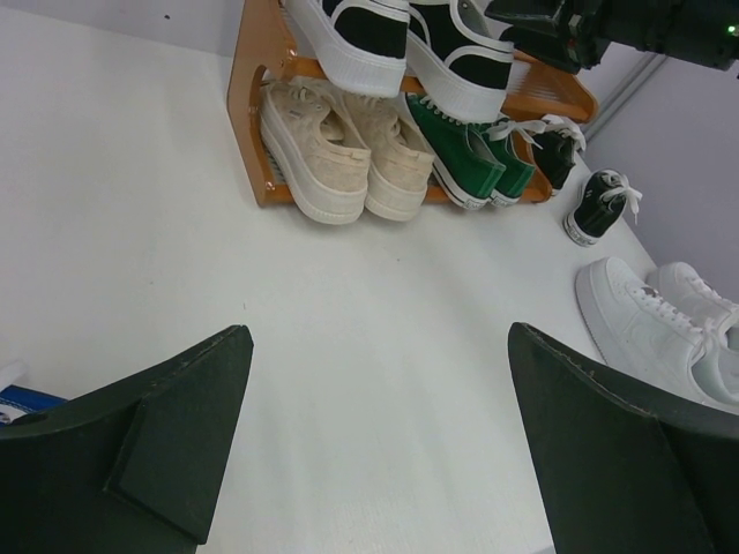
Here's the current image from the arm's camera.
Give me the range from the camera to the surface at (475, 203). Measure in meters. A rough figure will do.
0.63 meters
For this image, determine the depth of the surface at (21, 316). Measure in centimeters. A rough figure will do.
35 centimeters
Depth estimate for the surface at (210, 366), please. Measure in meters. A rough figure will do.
0.12 meters
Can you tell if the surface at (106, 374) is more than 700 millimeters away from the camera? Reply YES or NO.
NO
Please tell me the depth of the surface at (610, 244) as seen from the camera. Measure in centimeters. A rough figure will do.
79 centimeters
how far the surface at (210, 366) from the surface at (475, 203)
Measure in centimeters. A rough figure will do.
56 centimeters
